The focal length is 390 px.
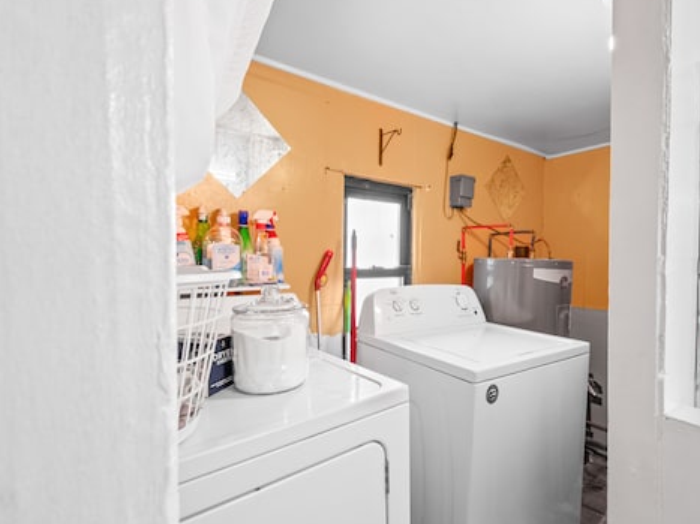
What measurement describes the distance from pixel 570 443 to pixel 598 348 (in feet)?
5.35

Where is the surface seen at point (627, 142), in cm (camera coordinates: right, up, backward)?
(74, 32, -97)

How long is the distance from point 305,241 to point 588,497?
2398 mm

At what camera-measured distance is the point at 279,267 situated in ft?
7.23

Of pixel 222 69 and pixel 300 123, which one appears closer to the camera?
pixel 222 69

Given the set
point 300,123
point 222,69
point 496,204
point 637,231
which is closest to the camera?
point 222,69

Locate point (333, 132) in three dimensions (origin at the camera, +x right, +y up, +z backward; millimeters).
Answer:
(-85, 806, -2525)

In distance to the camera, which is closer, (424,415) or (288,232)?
(424,415)

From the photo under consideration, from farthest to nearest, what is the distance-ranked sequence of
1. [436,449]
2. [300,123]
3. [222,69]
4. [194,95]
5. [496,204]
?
1. [496,204]
2. [300,123]
3. [436,449]
4. [222,69]
5. [194,95]

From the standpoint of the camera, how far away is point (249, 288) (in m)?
2.03

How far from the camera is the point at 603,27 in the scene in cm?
170

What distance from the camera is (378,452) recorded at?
41.7 inches

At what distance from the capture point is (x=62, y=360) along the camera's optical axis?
0.27 m

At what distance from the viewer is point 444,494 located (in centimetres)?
156

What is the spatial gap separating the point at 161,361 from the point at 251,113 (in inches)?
85.8

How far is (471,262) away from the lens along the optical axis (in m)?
3.11

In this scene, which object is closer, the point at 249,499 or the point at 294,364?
the point at 249,499

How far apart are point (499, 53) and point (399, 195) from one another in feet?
3.72

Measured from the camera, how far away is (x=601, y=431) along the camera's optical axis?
9.27 feet

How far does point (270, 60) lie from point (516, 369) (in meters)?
2.05

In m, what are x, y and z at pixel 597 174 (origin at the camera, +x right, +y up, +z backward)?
(2.14, 0.76, -3.18)

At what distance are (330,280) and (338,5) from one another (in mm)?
1437

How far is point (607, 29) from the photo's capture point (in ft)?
5.60
